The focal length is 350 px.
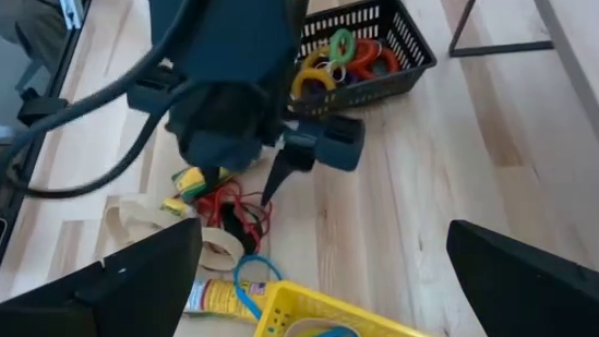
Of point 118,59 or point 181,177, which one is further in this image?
point 118,59

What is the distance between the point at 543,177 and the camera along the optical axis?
1.118 feet

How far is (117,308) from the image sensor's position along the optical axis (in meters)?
0.064

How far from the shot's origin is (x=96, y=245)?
0.347m

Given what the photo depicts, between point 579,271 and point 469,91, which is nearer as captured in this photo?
point 579,271

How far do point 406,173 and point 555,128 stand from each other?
162mm

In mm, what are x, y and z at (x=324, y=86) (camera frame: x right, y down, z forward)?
(27, -90, 393)

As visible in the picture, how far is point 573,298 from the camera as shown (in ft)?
0.213

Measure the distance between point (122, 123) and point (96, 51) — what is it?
5.48 inches

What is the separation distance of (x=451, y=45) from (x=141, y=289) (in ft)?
1.417

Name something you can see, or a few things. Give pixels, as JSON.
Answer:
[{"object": "black mesh tray", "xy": [363, 45]}]

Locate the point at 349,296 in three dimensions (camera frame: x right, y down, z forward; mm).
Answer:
(43, 111, 306)

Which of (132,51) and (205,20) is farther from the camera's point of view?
(132,51)

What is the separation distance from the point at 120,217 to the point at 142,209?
34 millimetres

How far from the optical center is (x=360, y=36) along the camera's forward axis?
0.429 meters

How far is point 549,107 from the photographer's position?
376 millimetres

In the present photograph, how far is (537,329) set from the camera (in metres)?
0.073

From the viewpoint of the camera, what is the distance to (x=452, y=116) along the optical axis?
1.249 feet
